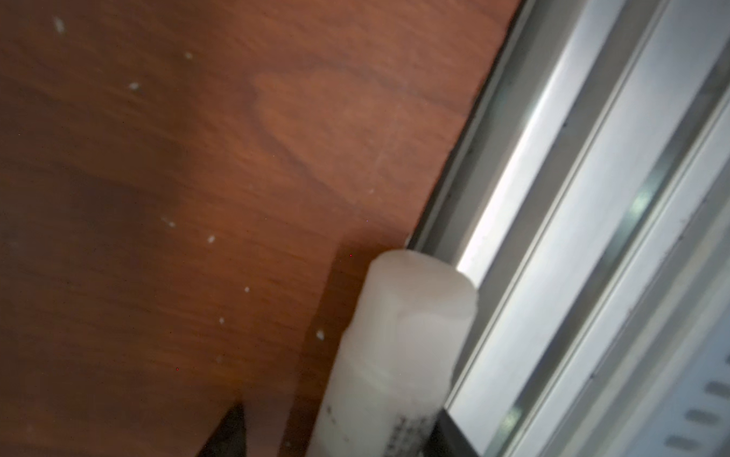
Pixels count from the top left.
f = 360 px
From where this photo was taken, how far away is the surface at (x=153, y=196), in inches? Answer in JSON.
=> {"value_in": 2.9}
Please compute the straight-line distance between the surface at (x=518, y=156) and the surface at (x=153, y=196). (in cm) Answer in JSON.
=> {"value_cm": 8.5}
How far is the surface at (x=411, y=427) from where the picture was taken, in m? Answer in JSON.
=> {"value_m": 0.079}
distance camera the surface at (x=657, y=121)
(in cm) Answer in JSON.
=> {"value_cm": 9.7}
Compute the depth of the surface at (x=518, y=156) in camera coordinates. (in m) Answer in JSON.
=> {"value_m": 0.092}
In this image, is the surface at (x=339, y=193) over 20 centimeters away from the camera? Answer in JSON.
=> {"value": false}
